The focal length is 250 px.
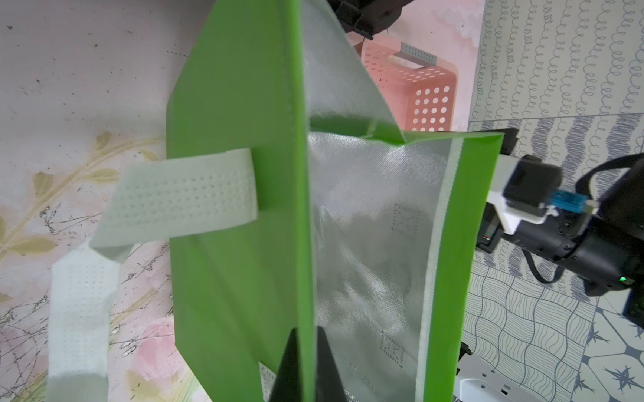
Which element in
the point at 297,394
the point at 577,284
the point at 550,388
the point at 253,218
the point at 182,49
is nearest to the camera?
the point at 297,394

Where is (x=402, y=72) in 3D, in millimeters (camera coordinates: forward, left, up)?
(403, -125, 189)

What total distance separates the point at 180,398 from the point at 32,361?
163 mm

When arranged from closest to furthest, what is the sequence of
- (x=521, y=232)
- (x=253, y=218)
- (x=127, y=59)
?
(x=253, y=218), (x=127, y=59), (x=521, y=232)

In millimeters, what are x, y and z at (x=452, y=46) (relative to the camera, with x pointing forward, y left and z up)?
(527, -264, 296)

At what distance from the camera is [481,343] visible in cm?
74.3

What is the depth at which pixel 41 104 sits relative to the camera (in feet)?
0.630

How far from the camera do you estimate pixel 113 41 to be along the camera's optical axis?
8.35 inches

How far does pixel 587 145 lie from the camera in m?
0.530

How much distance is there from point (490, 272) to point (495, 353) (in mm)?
215

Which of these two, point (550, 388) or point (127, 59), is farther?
point (550, 388)

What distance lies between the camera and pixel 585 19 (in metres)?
0.514

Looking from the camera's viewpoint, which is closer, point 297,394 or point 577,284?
point 297,394

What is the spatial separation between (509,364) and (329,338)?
2.448 ft

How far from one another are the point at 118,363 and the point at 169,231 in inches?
11.75

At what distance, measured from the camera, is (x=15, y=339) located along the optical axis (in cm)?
20.8

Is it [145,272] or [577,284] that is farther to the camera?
[577,284]

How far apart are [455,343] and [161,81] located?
36.1cm

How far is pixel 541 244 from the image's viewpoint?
0.877 ft

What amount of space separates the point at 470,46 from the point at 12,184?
754 millimetres

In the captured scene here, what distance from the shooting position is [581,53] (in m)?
0.522

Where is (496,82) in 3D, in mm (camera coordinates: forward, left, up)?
(639, -423, 271)

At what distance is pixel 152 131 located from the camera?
0.242 m
